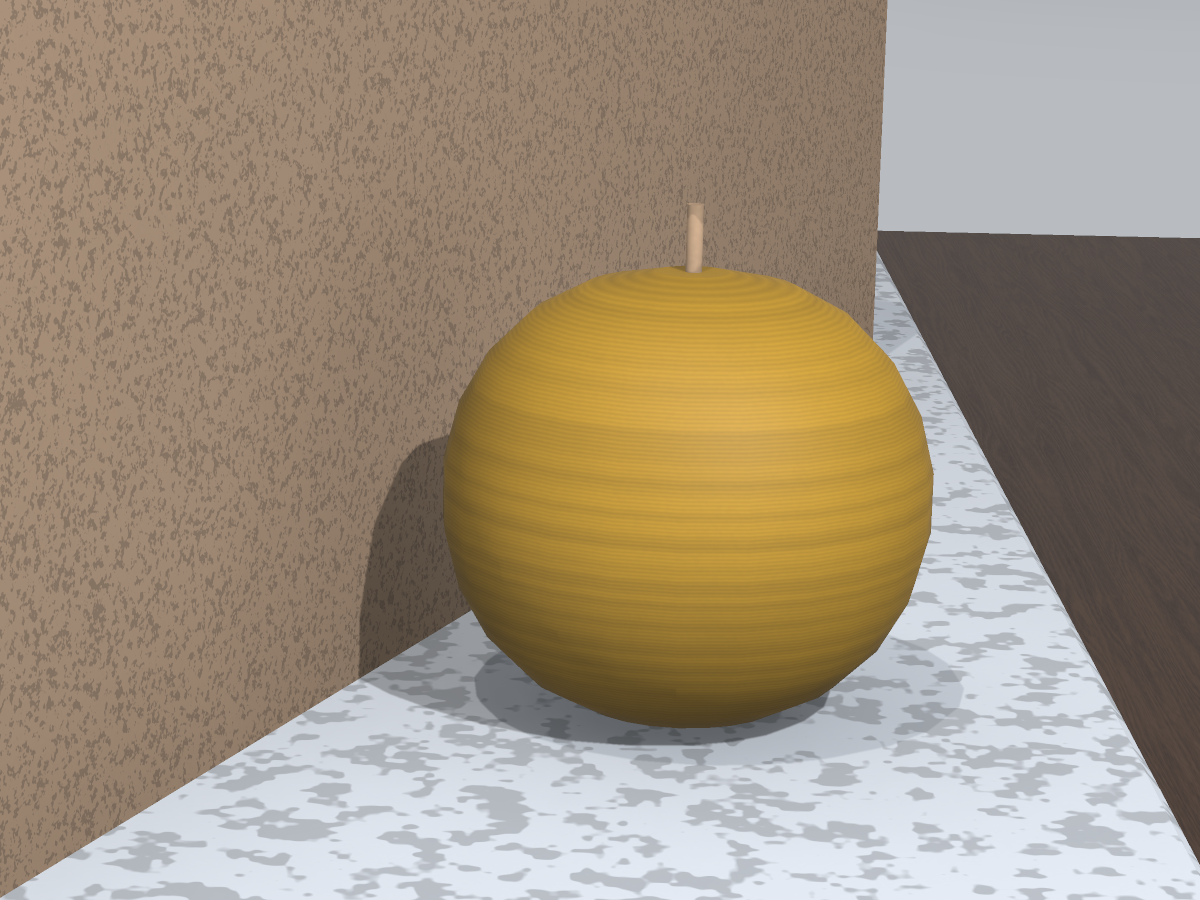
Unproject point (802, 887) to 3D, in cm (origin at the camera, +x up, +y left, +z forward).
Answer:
(-5.7, -2.7, 41.4)

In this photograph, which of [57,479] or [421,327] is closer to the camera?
[57,479]

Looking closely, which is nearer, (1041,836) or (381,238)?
(1041,836)

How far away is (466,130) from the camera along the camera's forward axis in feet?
1.698

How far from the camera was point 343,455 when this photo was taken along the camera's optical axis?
0.486 m

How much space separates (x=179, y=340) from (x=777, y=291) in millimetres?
91

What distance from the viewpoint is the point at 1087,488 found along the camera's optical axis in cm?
346.4

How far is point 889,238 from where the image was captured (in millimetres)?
5175

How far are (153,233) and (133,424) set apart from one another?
0.026 m

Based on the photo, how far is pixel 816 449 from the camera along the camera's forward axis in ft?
1.469

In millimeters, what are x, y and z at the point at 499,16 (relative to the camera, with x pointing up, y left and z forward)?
(72, 17, 526)

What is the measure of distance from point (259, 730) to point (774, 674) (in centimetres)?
7.7

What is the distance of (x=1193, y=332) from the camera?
4.406 m

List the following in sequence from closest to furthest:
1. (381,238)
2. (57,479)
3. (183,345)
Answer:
(57,479) < (183,345) < (381,238)

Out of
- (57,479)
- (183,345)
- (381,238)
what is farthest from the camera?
(381,238)

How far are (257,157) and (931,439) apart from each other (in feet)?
0.869

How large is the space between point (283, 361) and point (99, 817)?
0.076 m

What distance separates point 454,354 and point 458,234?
2.0cm

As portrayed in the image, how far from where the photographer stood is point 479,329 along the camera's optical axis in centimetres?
53.1

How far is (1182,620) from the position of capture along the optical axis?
116.07 inches

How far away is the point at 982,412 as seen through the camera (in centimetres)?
384.5

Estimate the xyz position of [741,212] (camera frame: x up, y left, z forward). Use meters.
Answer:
(0.049, -0.029, 0.655)
